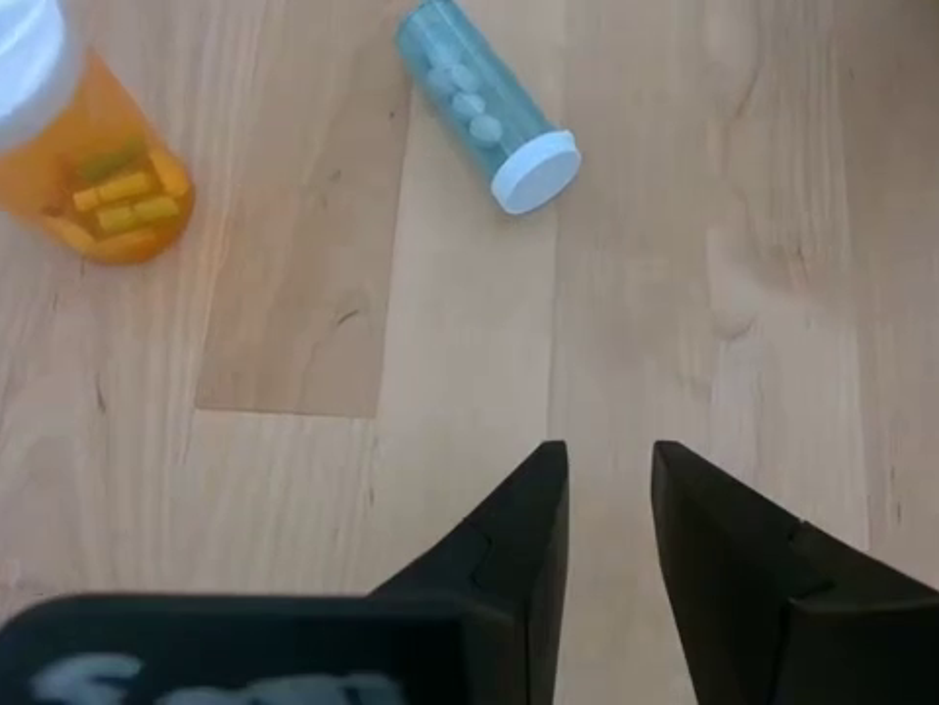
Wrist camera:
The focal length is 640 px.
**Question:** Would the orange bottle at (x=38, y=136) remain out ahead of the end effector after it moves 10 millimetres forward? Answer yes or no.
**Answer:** Yes

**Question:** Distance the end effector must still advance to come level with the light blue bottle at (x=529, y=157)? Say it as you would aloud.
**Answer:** Seventy-eight millimetres

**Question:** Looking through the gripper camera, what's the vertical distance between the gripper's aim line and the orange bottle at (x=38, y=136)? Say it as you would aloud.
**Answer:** Fifty-three millimetres up

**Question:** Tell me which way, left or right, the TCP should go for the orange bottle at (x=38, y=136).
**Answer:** Left

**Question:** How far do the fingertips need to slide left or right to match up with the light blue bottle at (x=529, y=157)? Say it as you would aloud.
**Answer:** Fifteen millimetres left

